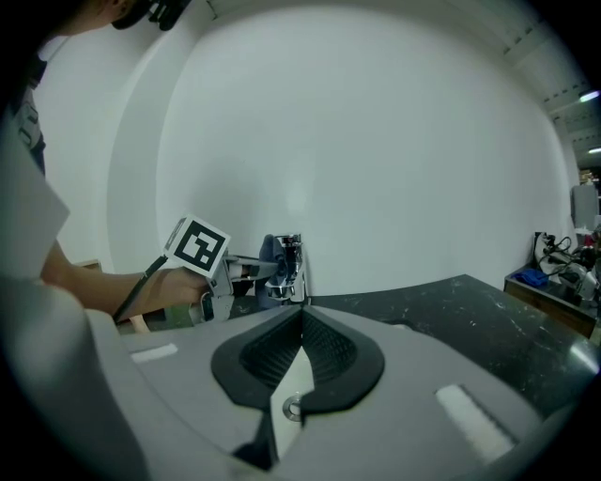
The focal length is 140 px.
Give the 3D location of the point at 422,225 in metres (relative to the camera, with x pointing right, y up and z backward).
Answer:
(0.323, 0.033, -0.315)

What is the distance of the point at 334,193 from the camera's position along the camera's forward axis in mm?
334

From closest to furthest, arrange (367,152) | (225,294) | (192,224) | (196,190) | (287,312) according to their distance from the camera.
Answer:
(287,312) → (192,224) → (225,294) → (367,152) → (196,190)

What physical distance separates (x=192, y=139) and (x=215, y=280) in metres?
0.51

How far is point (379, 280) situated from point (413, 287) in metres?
0.10

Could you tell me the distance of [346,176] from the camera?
32.6cm

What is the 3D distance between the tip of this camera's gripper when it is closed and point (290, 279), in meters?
0.16

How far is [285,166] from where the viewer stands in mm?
339

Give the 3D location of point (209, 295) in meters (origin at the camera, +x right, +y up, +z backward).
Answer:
(-0.136, -0.085, -0.180)

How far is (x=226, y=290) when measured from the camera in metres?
0.18

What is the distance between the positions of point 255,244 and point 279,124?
0.34 m

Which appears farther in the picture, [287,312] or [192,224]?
[192,224]

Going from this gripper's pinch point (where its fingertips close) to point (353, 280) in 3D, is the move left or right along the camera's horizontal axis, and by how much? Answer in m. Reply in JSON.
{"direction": "right", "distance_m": 0.142}

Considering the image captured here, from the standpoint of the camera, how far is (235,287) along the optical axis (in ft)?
0.76

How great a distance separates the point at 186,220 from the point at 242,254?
23.8 cm

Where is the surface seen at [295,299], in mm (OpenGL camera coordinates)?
(-14, -124, -275)

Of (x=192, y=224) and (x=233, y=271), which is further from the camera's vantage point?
(x=233, y=271)

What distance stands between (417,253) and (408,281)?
0.08m

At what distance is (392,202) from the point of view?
1.049 ft

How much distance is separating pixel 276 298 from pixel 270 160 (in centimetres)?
33.2

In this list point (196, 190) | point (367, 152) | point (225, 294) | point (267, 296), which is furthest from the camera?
point (196, 190)

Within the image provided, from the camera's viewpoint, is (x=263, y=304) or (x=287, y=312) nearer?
(x=287, y=312)

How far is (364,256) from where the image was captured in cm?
34.4

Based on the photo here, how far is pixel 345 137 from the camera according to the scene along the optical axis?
1.030 feet

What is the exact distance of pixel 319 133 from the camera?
0.32 meters

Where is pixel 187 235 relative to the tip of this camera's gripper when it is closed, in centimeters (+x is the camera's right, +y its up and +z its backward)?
(-13.8, 5.7, -4.4)

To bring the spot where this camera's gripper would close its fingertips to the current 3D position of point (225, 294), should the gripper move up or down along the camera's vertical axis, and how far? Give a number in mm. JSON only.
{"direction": "down", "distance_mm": 29}
